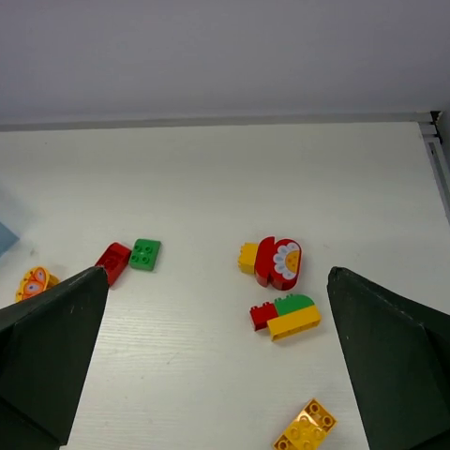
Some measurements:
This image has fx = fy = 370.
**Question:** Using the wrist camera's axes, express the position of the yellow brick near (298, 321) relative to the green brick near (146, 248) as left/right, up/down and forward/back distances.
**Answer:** right: 19.8 centimetres; down: 8.1 centimetres; back: 8.5 centimetres

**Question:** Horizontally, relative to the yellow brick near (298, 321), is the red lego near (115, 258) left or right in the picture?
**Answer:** left

